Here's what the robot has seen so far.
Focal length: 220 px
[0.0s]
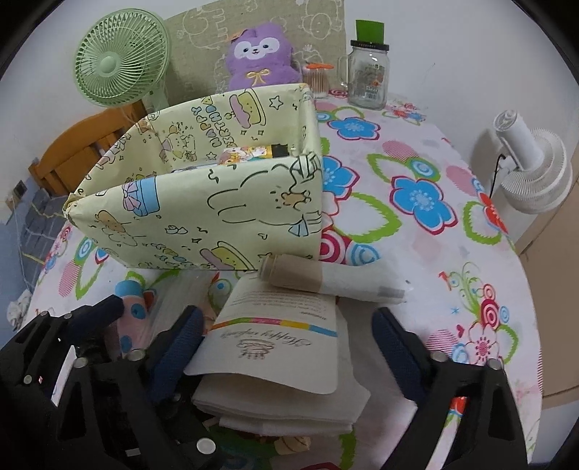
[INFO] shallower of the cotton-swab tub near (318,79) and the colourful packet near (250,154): The colourful packet.
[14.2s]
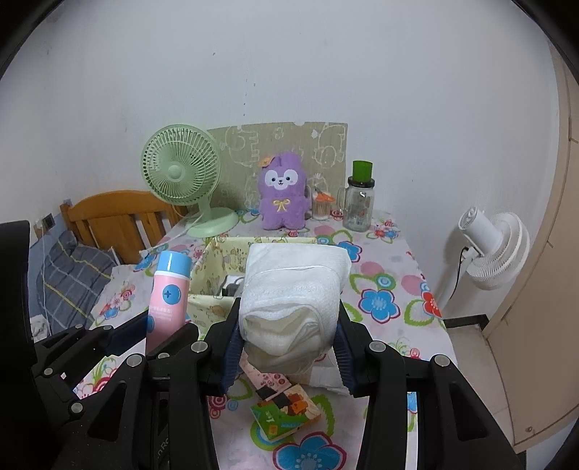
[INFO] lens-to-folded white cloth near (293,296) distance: 9.6 cm.
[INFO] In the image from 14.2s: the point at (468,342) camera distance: 92.3 cm.
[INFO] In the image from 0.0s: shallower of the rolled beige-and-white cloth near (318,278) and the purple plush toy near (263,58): The rolled beige-and-white cloth.
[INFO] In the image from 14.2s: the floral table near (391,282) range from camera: 42.2 cm.
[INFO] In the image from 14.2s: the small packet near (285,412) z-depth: 21.1 cm.
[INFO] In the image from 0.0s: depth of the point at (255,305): 11.4 cm.
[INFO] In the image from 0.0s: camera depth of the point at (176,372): 7.3 cm.
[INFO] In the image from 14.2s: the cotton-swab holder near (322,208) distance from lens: 63.5 cm.
